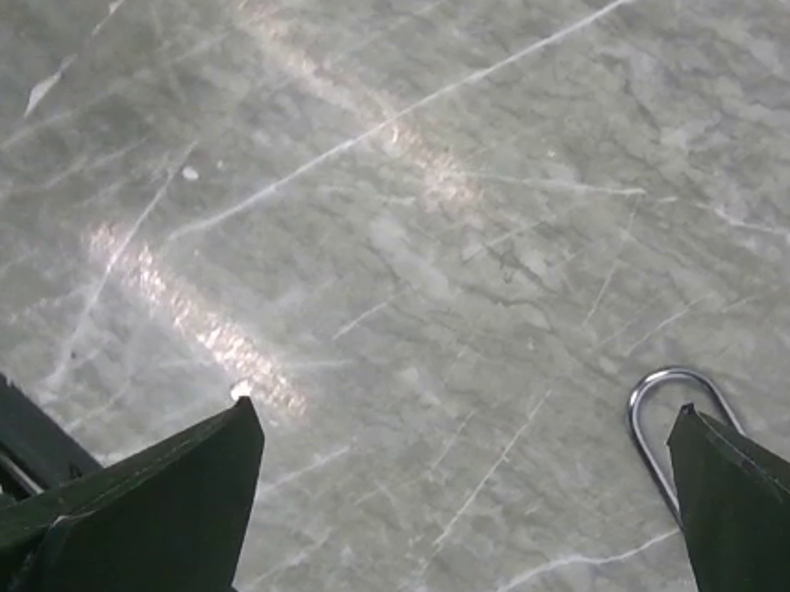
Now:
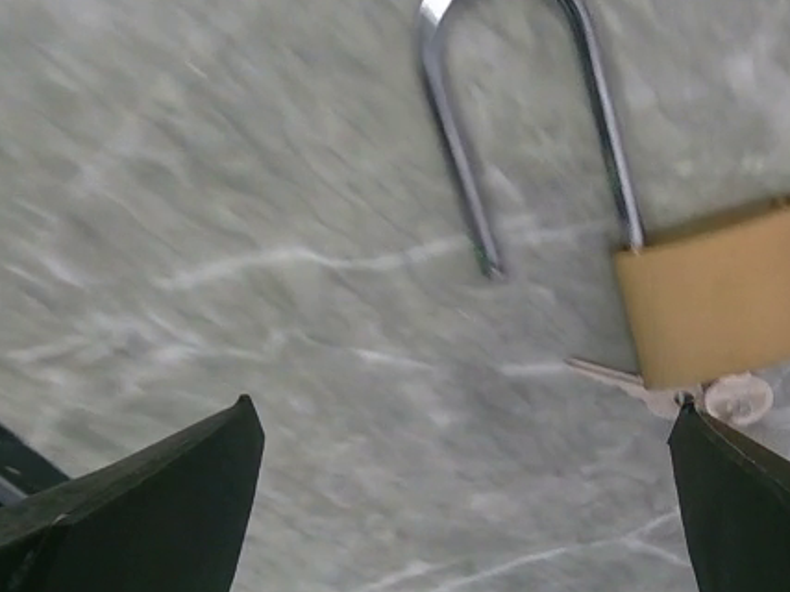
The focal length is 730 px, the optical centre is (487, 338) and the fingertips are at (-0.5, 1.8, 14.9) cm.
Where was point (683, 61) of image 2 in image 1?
[777, 401]
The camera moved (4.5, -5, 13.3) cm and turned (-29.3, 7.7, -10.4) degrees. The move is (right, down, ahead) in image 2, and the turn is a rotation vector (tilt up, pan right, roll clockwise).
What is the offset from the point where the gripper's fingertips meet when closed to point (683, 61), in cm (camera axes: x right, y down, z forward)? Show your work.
Same point in image 1: (777, 401)
Lens distortion: small, but the shift is too small to rely on once the turn is undone
Depth ~ 18.8 cm
Right of the camera = (x - centre x) * depth / focal length = (683 - 487) * 18.8 / 730 = 5.0 cm
Down from the camera = (y - centre y) * depth / focal length = (61 - 338) * 18.8 / 730 = -7.1 cm
From the fingertips = (right, down, depth) - fingertips = (5.0, -7.1, 18.8) - (-0.5, 1.8, 14.9) = (5.5, -8.9, 3.9) cm
Would closing now pinch that exact spot? no
